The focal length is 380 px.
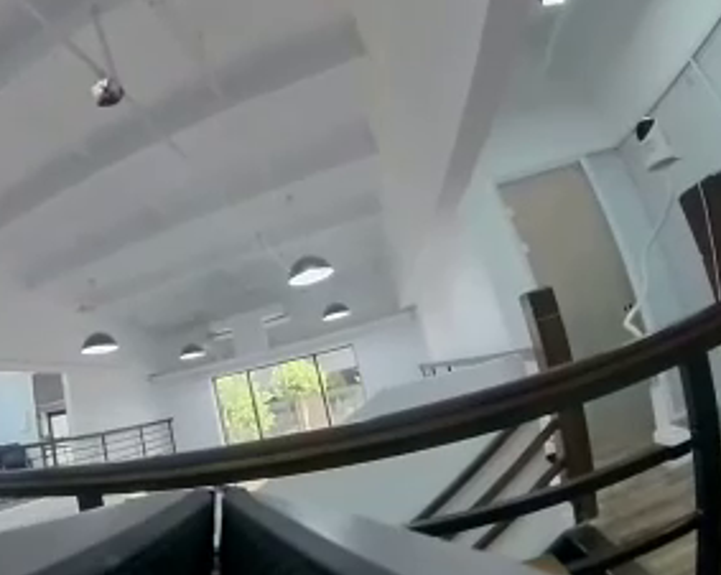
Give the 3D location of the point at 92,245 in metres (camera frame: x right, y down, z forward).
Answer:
(-3.468, -0.612, 4.225)

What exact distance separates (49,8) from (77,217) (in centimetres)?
269.9

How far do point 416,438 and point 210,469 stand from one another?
423mm

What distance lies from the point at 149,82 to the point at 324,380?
4972 millimetres

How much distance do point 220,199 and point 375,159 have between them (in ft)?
6.63

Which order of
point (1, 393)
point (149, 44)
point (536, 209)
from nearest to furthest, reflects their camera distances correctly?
point (149, 44), point (536, 209), point (1, 393)

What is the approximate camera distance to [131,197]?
3.77 m

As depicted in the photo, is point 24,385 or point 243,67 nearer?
point 243,67

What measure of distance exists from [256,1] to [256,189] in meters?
2.42

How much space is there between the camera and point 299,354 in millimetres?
6273

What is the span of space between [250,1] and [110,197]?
8.513 ft

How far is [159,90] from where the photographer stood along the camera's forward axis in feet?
9.16

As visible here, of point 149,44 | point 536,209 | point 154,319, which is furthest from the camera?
point 154,319

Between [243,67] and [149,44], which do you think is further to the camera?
[243,67]

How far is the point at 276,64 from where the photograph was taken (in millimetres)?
3104

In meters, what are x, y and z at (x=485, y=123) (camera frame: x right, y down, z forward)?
(0.708, -0.877, 2.105)

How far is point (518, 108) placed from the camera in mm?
3509

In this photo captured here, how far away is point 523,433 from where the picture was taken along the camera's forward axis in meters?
2.08

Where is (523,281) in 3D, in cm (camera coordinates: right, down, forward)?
(134.2, -5.7, 326.9)

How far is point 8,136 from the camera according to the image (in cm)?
233.4

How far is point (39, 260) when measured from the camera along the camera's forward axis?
3.98 metres

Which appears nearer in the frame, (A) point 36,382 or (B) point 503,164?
(B) point 503,164

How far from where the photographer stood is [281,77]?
317.0 centimetres
